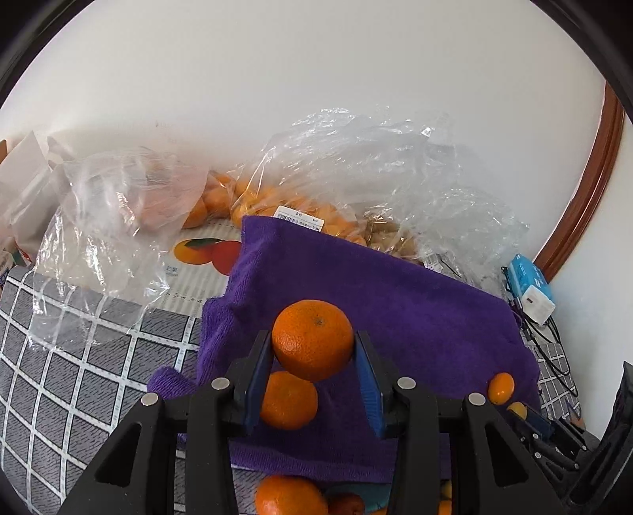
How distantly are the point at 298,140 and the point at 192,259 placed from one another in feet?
0.594

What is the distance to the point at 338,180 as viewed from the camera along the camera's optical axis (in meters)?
0.288

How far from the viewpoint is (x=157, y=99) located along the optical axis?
23.0 cm

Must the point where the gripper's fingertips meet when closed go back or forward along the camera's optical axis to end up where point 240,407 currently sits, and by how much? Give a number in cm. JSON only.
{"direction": "back", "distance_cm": 6.2}

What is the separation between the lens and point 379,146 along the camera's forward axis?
26.5cm

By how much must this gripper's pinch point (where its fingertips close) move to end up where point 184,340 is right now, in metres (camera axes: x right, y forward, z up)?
(-0.095, 0.029, -0.014)

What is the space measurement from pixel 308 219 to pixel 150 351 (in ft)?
0.667

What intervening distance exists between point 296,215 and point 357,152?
0.114 metres

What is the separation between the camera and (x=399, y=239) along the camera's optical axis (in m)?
0.282

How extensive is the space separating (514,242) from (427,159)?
0.610 feet

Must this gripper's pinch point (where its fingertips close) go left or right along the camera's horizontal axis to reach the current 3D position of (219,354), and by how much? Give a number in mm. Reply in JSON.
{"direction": "left", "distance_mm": 55}

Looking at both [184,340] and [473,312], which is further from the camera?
[473,312]

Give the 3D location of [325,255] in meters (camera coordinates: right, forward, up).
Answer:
(0.013, 0.241, 0.019)

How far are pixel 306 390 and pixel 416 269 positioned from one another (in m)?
0.182

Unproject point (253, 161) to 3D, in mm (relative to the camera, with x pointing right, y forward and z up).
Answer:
(-70, 260, 134)

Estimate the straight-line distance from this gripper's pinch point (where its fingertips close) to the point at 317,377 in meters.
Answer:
0.029

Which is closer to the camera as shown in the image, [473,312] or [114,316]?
[114,316]

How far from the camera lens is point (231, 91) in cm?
24.4

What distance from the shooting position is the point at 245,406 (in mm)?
69

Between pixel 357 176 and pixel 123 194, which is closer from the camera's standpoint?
pixel 123 194

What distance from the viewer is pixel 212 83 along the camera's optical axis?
231 mm

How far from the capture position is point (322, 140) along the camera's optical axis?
0.257m

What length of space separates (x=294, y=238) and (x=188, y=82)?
27.7 cm

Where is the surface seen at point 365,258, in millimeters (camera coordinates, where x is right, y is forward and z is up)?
(54, 246, 17)

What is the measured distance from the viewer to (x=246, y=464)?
3.67 inches

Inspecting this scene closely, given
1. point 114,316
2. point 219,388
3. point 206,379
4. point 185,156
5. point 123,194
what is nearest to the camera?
point 219,388

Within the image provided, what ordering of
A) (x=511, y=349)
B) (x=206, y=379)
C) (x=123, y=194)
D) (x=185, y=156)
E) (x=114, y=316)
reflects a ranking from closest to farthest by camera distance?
1. (x=206, y=379)
2. (x=114, y=316)
3. (x=123, y=194)
4. (x=511, y=349)
5. (x=185, y=156)
